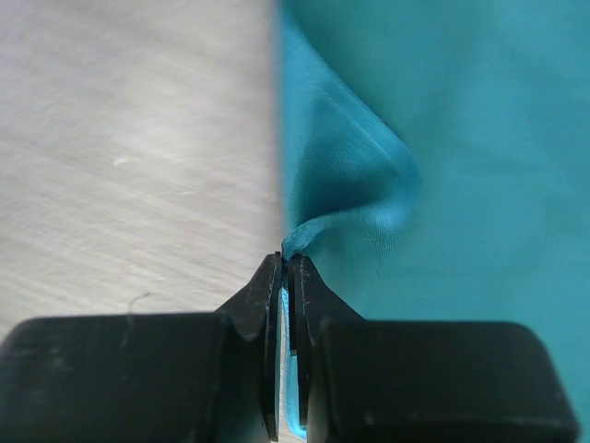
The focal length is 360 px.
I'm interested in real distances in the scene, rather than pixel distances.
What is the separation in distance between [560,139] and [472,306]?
86mm

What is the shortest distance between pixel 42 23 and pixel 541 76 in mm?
195

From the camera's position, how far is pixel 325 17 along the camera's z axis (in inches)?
5.19

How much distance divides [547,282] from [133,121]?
8.00 inches

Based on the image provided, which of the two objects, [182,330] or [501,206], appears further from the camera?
[501,206]

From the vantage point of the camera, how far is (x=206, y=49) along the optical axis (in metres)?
0.142

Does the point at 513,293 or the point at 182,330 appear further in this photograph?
the point at 513,293

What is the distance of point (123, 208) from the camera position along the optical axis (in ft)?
0.584

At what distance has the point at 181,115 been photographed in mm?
155

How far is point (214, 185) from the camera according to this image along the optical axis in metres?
0.167

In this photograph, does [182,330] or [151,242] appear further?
[151,242]

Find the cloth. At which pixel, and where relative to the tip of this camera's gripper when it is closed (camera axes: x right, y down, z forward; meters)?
(442, 138), offset (0.062, -0.051, -0.004)

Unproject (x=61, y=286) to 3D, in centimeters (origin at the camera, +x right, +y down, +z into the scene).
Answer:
(-13.5, 3.8, 20.6)

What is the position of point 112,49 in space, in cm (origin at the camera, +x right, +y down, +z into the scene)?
(-7.5, -7.0, 14.6)

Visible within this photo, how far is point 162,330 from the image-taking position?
34mm

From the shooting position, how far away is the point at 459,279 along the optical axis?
0.174 m

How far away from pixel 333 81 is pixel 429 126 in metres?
0.042

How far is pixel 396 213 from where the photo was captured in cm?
16.3
